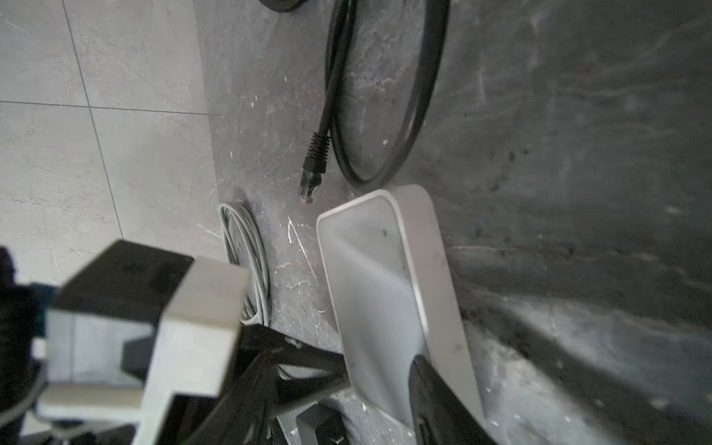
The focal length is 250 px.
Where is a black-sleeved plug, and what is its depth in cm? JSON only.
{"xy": [315, 161], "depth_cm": 15.3}
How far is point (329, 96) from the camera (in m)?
0.145
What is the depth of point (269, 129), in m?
0.242
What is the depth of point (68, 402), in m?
0.067
